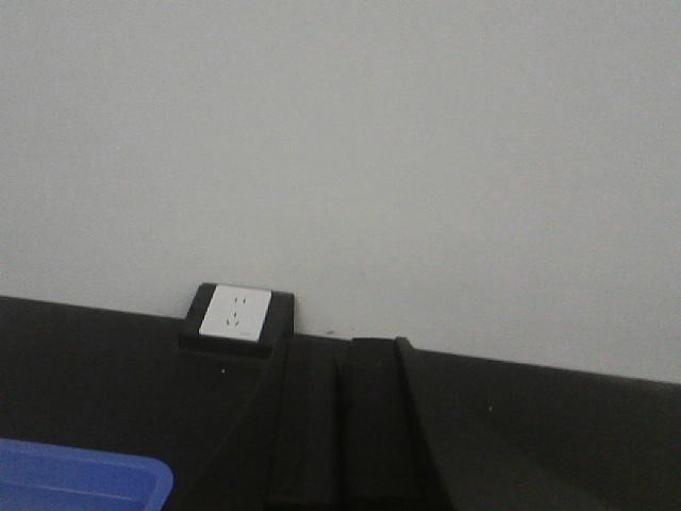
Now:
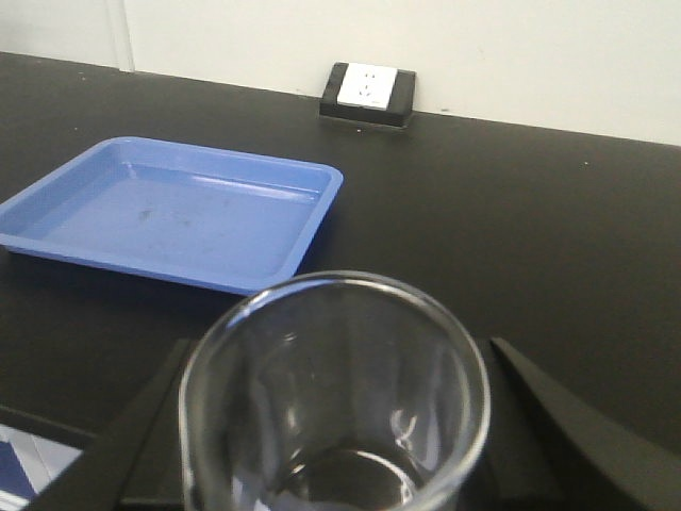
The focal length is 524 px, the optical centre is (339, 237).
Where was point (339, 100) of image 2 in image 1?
[202, 331]
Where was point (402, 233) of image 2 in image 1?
out of view
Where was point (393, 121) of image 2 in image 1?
[266, 355]
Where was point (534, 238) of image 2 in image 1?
out of view
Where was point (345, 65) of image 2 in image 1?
[212, 287]
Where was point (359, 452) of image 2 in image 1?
out of view
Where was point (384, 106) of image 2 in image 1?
[255, 339]
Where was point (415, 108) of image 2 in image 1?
[297, 330]
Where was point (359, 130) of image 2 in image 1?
[224, 370]
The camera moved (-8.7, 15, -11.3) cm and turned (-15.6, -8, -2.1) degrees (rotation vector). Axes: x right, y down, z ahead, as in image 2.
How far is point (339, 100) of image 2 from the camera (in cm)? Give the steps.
In image 1: (202, 331)
Lens distortion: small
Without the rotation = (202, 331) rotated by (15.6, 8, 2.1) degrees = (279, 183)
Shift in y = 183 - 100 = 83 px
Pixels from centre = 183 - 237 = -54 px
Depth = (focal length * move down - pixels from centre * move ahead) / shift = (524 * 15 - (-54) * (-11.3)) / 83 = (7860 - 610.2) / 83 = 7249.8 / 83 = 87.3 cm
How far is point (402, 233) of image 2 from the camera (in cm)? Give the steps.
In image 1: out of view, so can't triangulate
Estimated depth: about 59.7 cm
